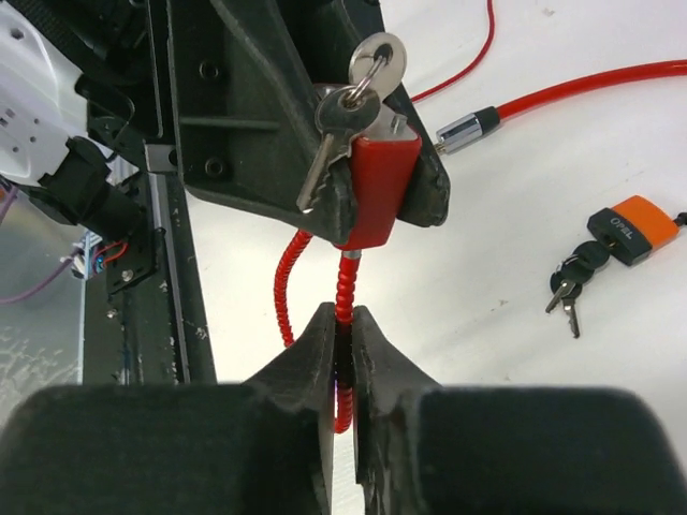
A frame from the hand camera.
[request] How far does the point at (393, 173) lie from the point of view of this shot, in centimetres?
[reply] 9.4 cm
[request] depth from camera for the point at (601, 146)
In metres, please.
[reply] 0.371 m
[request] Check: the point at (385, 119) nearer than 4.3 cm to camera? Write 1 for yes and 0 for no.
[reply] 0
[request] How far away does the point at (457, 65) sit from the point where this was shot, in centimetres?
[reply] 48.5 cm
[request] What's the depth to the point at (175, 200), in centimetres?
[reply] 56.5 cm
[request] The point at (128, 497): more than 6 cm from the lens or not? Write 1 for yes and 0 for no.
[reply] 0
